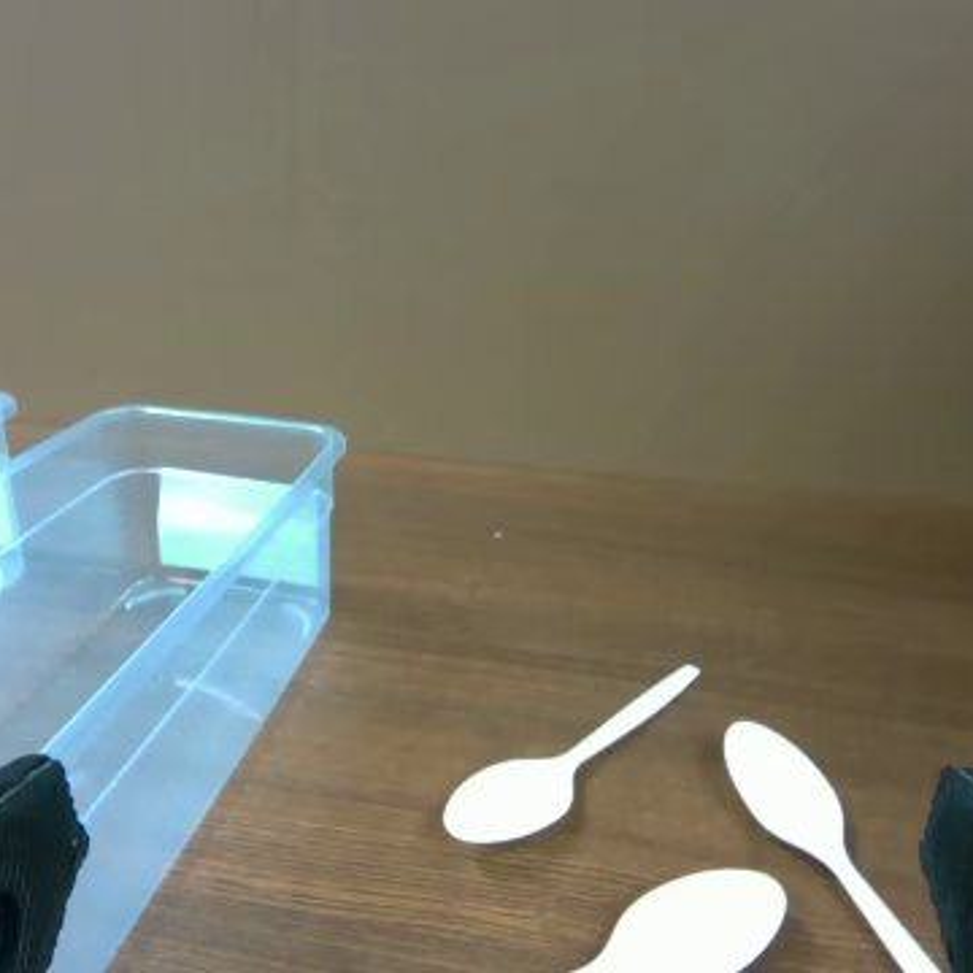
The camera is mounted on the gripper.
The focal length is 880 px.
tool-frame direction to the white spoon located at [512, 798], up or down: Down.
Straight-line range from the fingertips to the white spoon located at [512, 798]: 259 millimetres.
